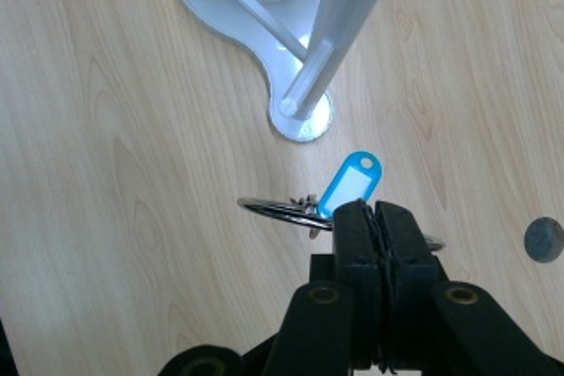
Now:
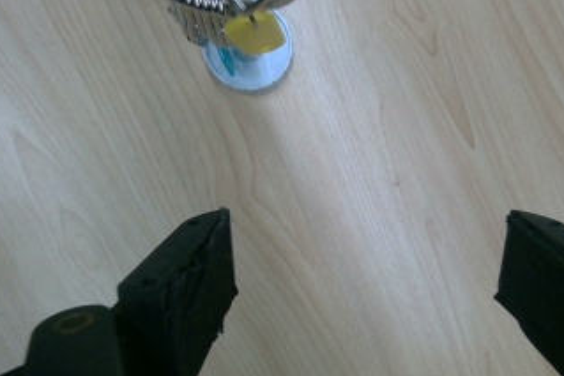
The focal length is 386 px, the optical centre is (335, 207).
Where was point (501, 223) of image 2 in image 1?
[456, 269]
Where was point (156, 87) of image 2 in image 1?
[227, 124]
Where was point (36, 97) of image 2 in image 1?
[138, 115]
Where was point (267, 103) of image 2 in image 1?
[305, 151]
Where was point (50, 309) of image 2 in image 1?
[109, 275]
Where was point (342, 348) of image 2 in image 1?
hidden
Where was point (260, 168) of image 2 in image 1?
[291, 196]
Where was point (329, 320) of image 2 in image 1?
hidden
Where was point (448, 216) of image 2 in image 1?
hidden
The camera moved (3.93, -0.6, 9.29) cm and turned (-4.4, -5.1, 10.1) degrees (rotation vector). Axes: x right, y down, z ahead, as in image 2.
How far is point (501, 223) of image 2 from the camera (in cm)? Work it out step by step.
Match in image 1: (456, 269)
Lens distortion: small
Without the rotation = (456, 269) rotated by (4.4, 5.1, -10.1) degrees = (500, 215)
Shift in y = 215 - 223 = -8 px, too small to triangulate
Depth by eye ≈ 29.1 cm
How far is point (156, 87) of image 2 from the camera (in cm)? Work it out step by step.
Match in image 1: (227, 124)
Lens distortion: small
Without the rotation = (227, 124) rotated by (4.4, 5.1, -10.1) degrees = (246, 112)
Shift in x = 246 - 156 = 90 px
Pixels from centre = 246 - 335 = -89 px
Depth = (focal length * move right - pixels from centre * move ahead) / shift = (386 * 3.93 - (-89) * 9.29) / 90 = (1516.98 - (-826.81)) / 90 = 2343.79 / 90 = 26.0 cm
